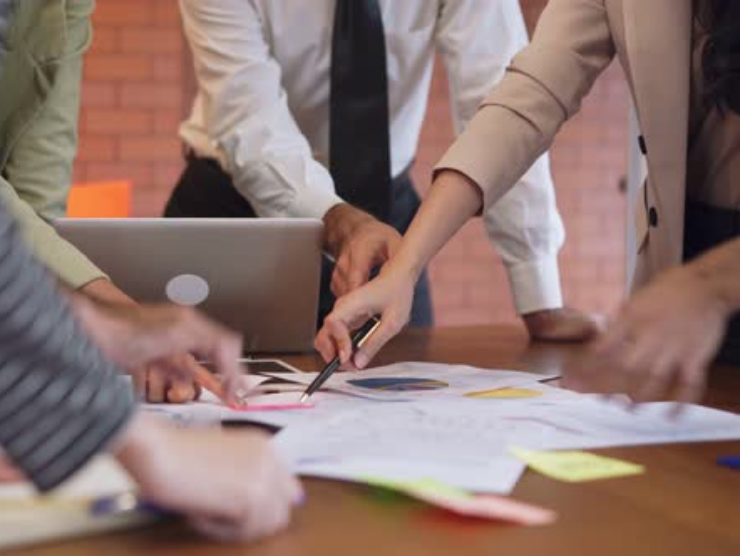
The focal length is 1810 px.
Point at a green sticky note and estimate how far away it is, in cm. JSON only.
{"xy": [576, 466], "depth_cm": 131.2}
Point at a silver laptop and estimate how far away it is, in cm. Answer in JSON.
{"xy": [215, 268], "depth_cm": 186.0}
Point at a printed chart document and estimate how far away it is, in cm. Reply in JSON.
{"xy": [417, 382], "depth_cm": 168.9}
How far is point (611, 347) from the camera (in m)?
1.45
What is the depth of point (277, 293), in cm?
190.2
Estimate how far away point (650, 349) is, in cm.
142.5
